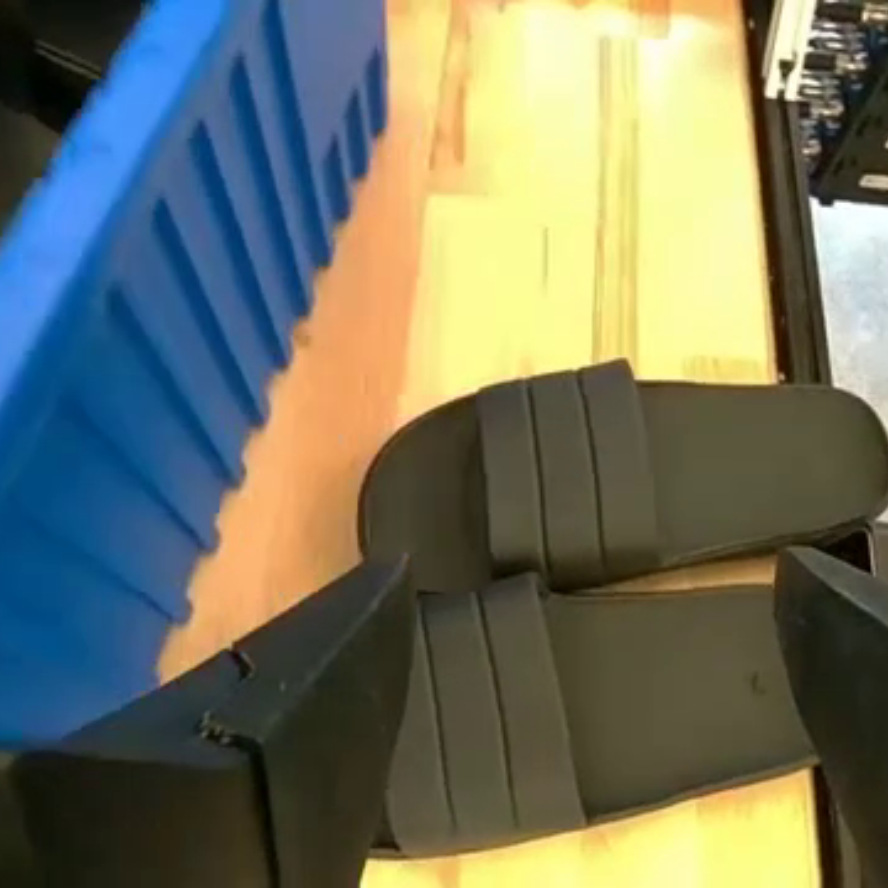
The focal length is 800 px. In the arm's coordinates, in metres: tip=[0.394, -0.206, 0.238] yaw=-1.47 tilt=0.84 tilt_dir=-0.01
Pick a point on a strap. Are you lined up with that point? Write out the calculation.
Strap: at (482, 790)
Where the gripper would land if it went straight down: (470, 757)
Error right in the picture ≈ 0.005 m
Error up in the picture ≈ -0.011 m
Picture right, in the arm's axes = (cos(yaw), sin(yaw)) = (cos(-1.47), sin(-1.47)) = (0.101, -0.995)
Picture up, in the arm's axes = (-sin(yaw), cos(yaw)) = (0.995, 0.101)
Move = error right × picture right + error up × picture up = 0.005 × (0.101, -0.995) + (-0.011) × (0.995, 0.101) = (-0.010, -0.006) m
New position = tip + move = (0.394, -0.206) + (-0.010, -0.006) = (0.384, -0.212) m
Length of the move = √((-0.010)² + (-0.006)²) = 0.012 m
Lined up (within 0.02 m)? 0.012 < 0.02, so yes
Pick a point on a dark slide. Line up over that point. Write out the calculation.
Dark slide: at (585, 477)
Where the gripper would land if it went straight down: (470, 757)
Error right in the picture ≈ 0.045 m
Error up in the picture ≈ 0.105 m
Picture right, in the arm's axes = (cos(yaw), sin(yaw)) = (cos(-1.47), sin(-1.47)) = (0.101, -0.995)
Picture up, in the arm's axes = (-sin(yaw), cos(yaw)) = (0.995, 0.101)
Move = error right × picture right + error up × picture up = 0.045 × (0.101, -0.995) + 0.105 × (0.995, 0.101) = (0.109, -0.034) m
New position = tip + move = (0.394, -0.206) + (0.109, -0.034) = (0.503, -0.240) m
Length of the move = √(0.109² + (-0.034)²) = 0.114 m
Already lined up (within 0.02 m)? 0.114 ≥ 0.02, so no
